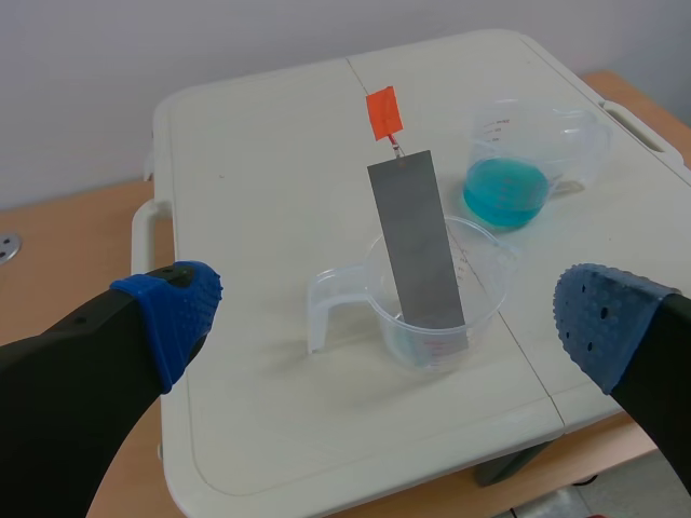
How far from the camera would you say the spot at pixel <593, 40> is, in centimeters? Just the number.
87.2
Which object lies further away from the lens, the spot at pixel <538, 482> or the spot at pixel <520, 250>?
spot at pixel <538, 482>
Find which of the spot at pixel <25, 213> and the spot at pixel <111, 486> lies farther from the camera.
spot at pixel <25, 213>
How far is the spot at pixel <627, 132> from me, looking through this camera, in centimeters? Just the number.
47.8
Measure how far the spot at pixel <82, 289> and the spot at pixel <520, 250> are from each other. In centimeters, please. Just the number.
63.1
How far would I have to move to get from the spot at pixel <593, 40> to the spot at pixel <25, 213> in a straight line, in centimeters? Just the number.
116.0
